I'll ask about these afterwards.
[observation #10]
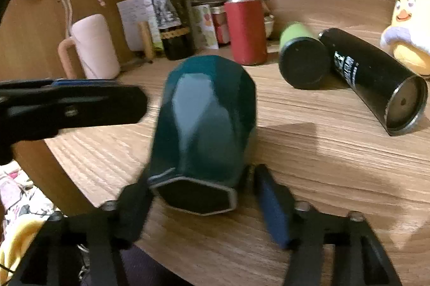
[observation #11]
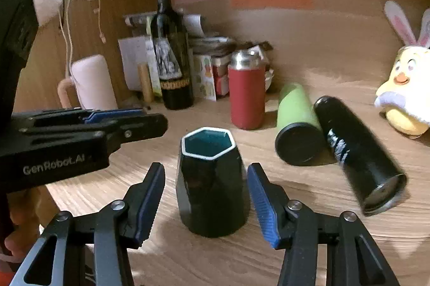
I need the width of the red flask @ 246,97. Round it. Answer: Approximately 6 cm.
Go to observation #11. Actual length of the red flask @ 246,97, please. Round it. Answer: Approximately 14 cm.
